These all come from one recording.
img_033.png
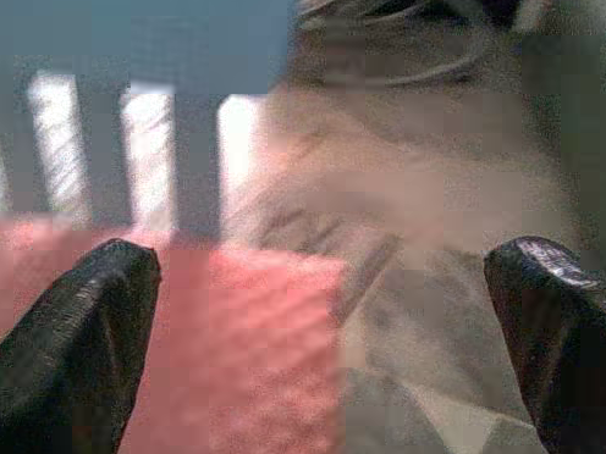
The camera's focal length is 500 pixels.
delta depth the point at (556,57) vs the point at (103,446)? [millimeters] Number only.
902
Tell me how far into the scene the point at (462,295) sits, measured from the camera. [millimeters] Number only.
868
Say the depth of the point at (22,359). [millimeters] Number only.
61
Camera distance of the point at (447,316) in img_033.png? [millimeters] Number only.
842
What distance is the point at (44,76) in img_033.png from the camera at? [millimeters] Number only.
415
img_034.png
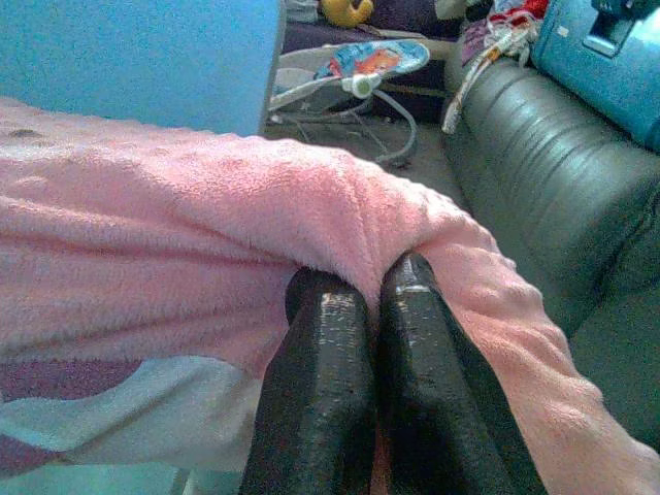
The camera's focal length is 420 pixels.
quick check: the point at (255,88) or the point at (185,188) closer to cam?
point at (185,188)
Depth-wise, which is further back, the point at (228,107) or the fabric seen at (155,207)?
point at (228,107)
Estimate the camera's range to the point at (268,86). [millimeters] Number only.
335
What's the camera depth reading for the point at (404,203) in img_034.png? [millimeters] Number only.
108
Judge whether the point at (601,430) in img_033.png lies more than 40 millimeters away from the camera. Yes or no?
Yes
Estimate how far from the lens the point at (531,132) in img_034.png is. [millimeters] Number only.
782
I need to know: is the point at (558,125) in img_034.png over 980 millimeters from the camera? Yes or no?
No
